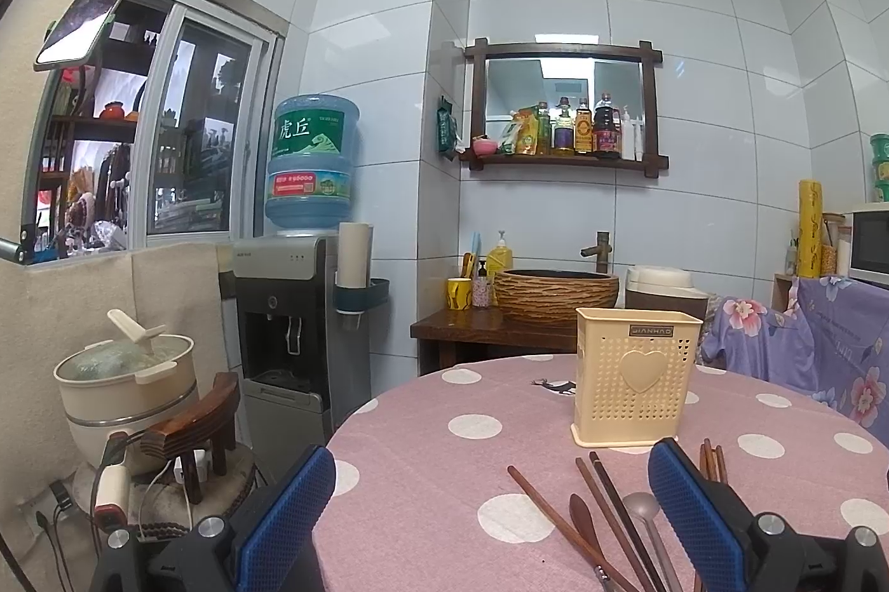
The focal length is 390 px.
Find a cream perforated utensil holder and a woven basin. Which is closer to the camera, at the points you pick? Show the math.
Cream perforated utensil holder: pixel (637, 357), depth ≈ 40.8 cm
Woven basin: pixel (545, 298), depth ≈ 104.1 cm
Comparison: 40.8 < 104.1
Answer: cream perforated utensil holder
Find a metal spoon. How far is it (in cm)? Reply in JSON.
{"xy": [640, 504], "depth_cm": 31.8}
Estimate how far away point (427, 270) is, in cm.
120.3
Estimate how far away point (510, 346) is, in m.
1.120
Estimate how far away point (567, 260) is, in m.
1.427
